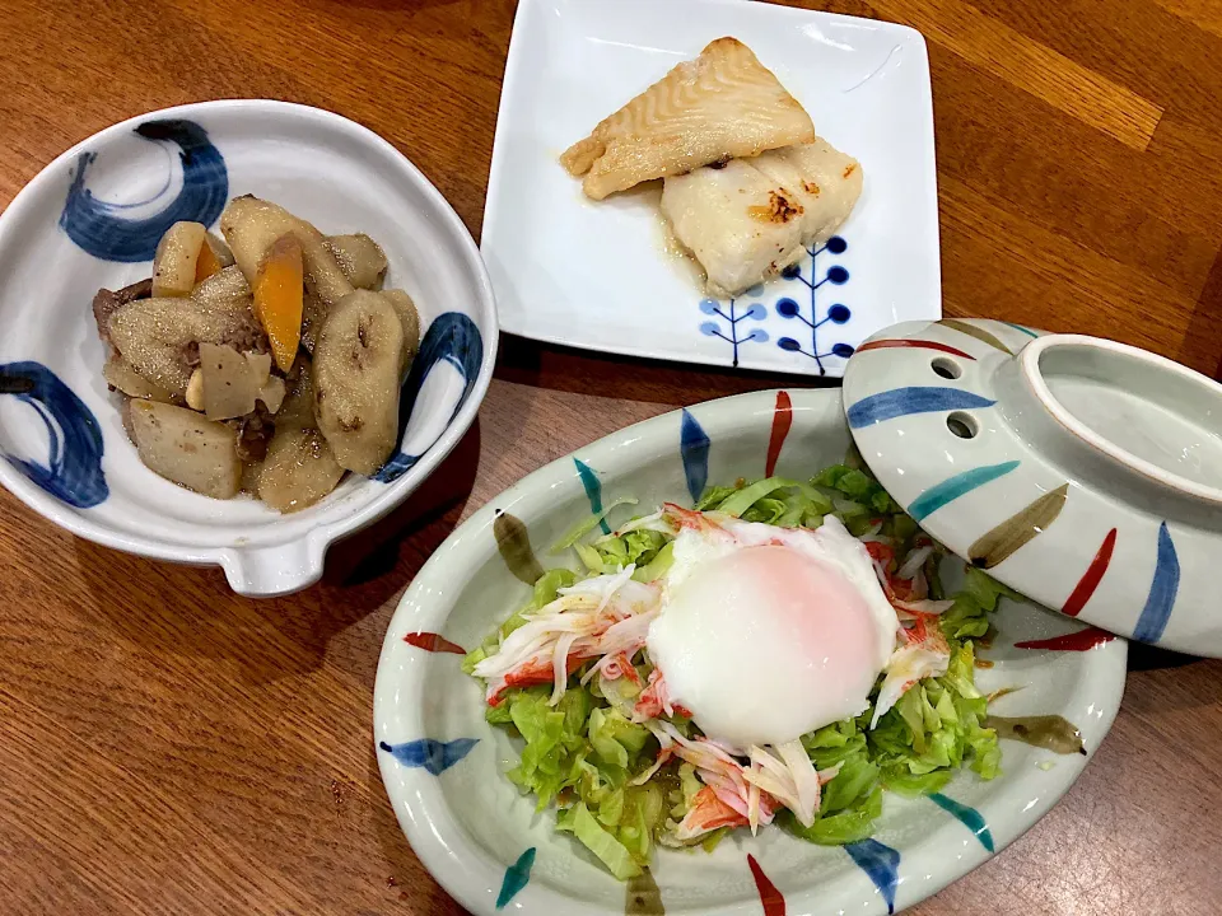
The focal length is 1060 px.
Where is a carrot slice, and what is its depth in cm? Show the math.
Position in the image: (280, 298)
Endpoints: (281, 235), (281, 370)
Apparent size = 370 − 235 = 135 px
Real size ≈ 4.4 cm
Depth = focal length × real size / apparent size = 1060 × 4.4 / 135 = 34.5 cm
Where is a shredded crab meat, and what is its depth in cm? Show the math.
Position in the image: (574, 634)
Endpoints: (488, 681), (658, 589)
Apparent size = √((658 − 488)² + (681 − 589)²) = 193 px
Real size ≈ 6.0 cm
Depth = focal length × real size / apparent size = 1060 × 6.0 / 193 = 33.0 cm
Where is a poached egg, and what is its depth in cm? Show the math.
Position in the image: (769, 627)
Endpoints: (649, 627), (896, 630)
Apparent size = √((896 − 649)² + (630 − 627)²) = 247 px
Real size ≈ 7.5 cm
Depth = focal length × real size / apparent size = 1060 × 7.5 / 247 = 32.2 cm
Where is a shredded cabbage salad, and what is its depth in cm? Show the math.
Position in the image: (658, 746)
Endpoints: (486, 715), (971, 658)
Apparent size = √((971 − 486)² + (715 − 658)²) = 488 px
Real size ≈ 15.1 cm
Depth = focal length × real size / apparent size = 1060 × 15.1 / 488 = 32.8 cm
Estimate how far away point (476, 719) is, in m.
0.323
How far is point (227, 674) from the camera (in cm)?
35.5
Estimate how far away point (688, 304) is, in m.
0.429
